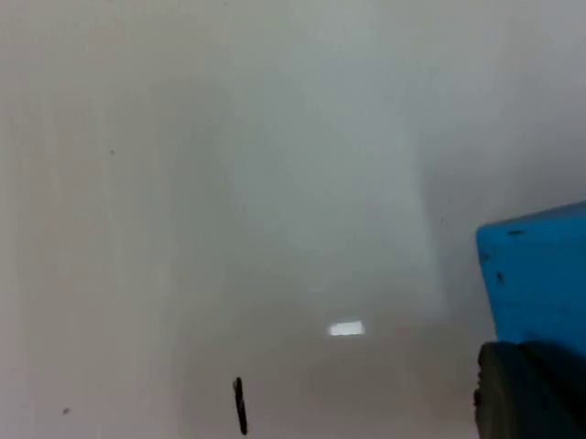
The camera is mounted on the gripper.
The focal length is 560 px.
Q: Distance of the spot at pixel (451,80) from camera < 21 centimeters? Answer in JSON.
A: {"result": true}
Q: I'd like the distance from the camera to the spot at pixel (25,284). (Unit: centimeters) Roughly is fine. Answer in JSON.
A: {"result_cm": 12}
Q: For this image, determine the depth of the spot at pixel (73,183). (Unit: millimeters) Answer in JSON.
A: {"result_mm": 124}
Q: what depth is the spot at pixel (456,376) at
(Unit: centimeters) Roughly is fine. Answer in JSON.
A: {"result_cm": 14}
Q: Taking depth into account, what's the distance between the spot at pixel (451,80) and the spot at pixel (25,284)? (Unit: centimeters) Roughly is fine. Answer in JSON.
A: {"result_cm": 11}
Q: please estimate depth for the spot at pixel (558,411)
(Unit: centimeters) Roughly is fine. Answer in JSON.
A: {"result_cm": 9}
